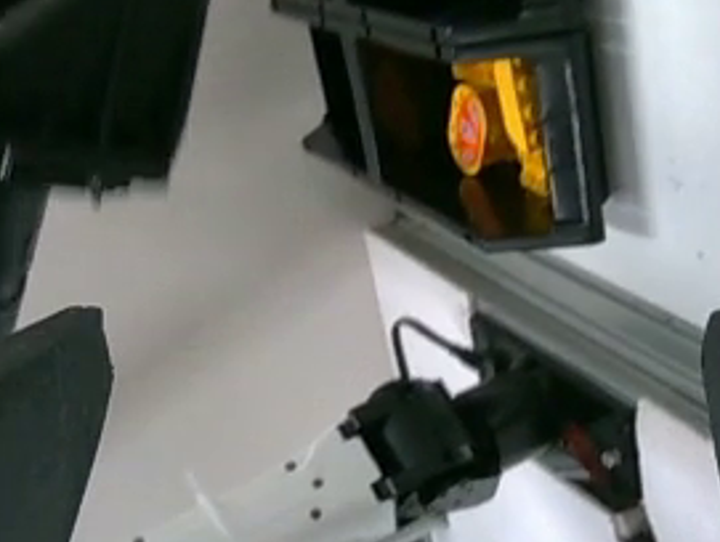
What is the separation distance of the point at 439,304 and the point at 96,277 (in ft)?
0.938

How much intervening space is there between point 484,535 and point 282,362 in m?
0.250

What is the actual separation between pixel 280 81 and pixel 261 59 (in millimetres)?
25

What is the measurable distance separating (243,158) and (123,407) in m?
0.241

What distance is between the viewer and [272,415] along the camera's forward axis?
0.996m

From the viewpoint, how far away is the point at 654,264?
1.887 ft

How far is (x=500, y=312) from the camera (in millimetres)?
765

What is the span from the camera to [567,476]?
77.4 centimetres

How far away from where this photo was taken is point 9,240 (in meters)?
0.367

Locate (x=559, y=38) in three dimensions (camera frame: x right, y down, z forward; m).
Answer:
(0.102, -0.119, 0.520)

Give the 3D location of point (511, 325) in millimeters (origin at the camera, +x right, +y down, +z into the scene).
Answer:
(110, 39, 754)

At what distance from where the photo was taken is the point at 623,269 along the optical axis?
2.004 ft

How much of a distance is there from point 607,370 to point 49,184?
0.417m

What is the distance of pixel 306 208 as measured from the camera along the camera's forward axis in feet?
3.100

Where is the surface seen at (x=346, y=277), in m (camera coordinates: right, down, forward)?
(-0.011, 0.005, 0.983)

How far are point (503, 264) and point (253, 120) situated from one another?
26.9 centimetres

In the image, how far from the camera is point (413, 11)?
584mm

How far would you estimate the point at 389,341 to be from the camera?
3.349ft
